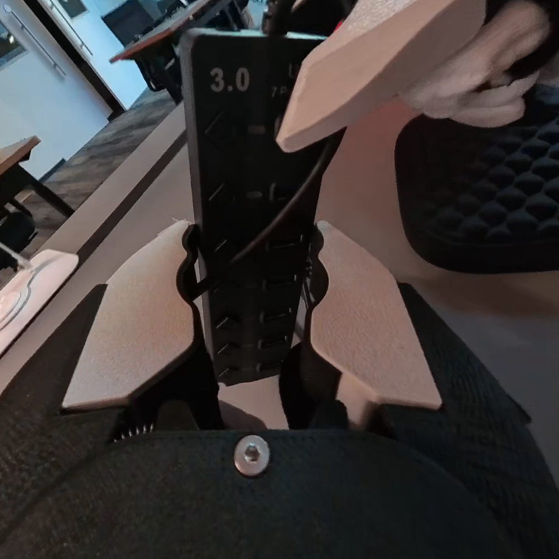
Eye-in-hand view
true distance the long black USB hub near <238, 160> to the surface at <426, 373> ... 78 mm
estimated depth of the surface at <426, 373> ... 71 mm
deeper object, the surface at <9, 184> vs the long black USB hub near <238, 160> ... the surface at <9, 184>
camera range gap the surface at <368, 277> over the surface at <392, 471> ... 44 mm
